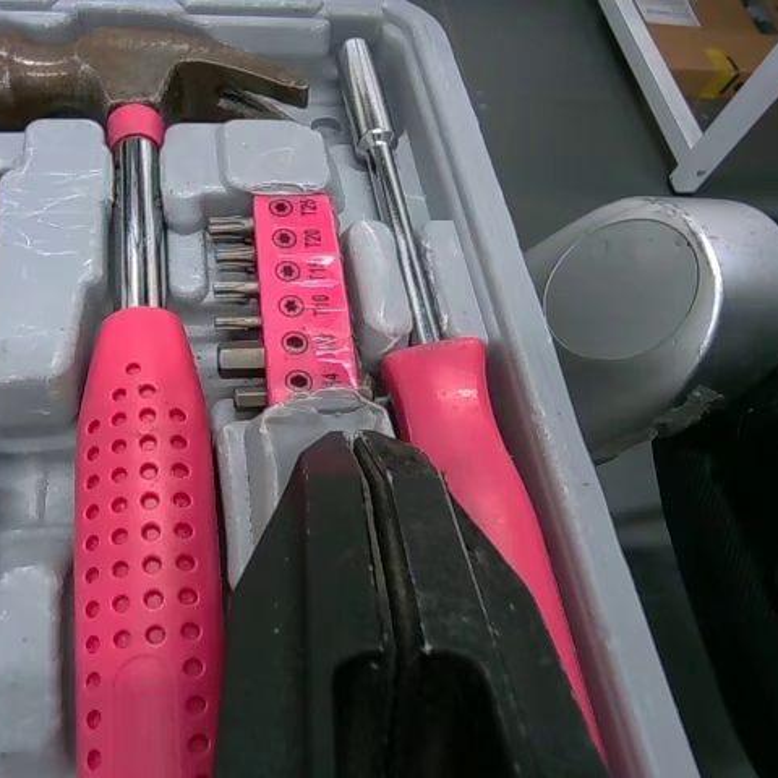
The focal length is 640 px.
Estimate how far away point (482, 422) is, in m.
0.103
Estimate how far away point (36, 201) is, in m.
0.114
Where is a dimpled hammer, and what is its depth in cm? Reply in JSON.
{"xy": [138, 324], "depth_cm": 10.3}
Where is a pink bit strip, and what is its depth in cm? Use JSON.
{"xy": [294, 292], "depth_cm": 11.1}
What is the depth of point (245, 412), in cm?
10.6
